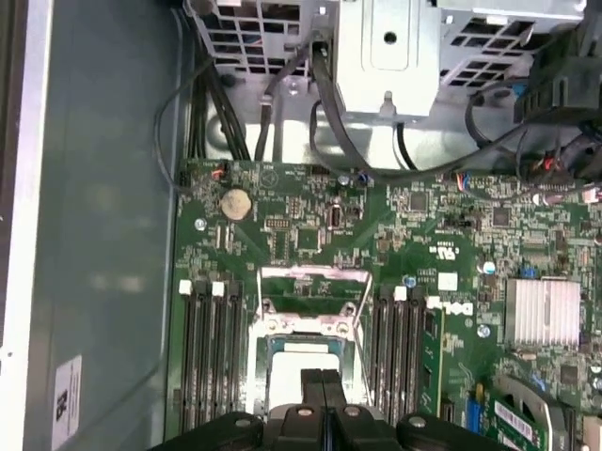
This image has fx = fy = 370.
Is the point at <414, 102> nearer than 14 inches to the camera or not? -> yes
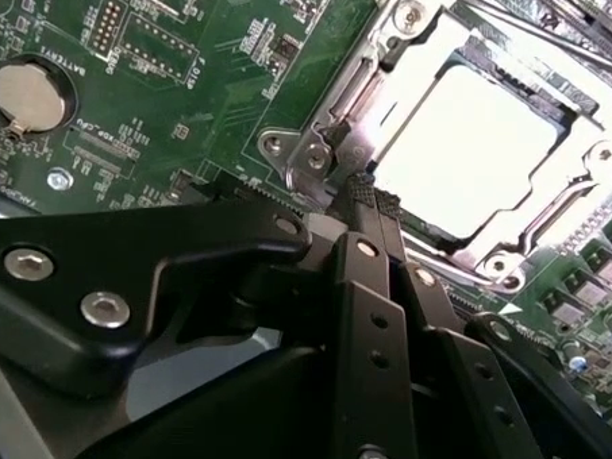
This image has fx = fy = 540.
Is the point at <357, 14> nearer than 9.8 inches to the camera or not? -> yes
